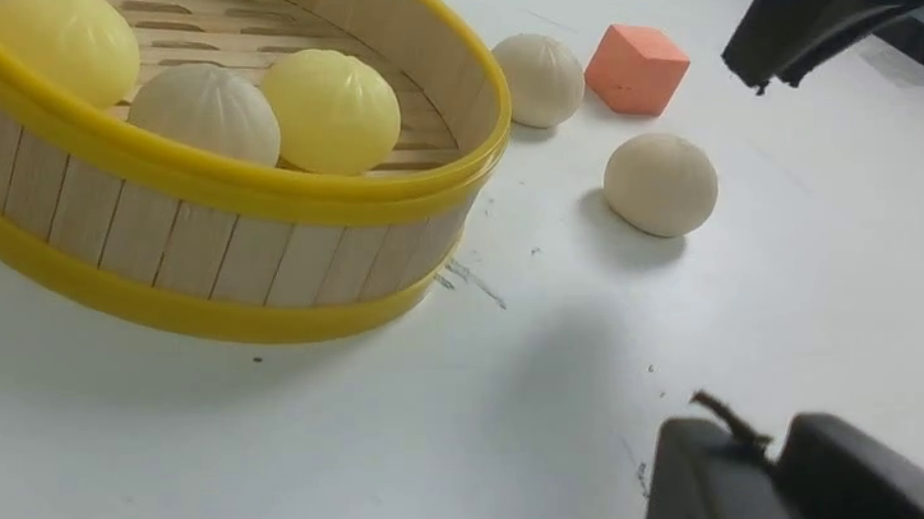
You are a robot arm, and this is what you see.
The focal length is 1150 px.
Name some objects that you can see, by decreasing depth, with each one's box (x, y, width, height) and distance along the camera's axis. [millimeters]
orange block: [585, 24, 104, 92], 614 mm
yellow bun: [260, 50, 141, 125], 410 mm

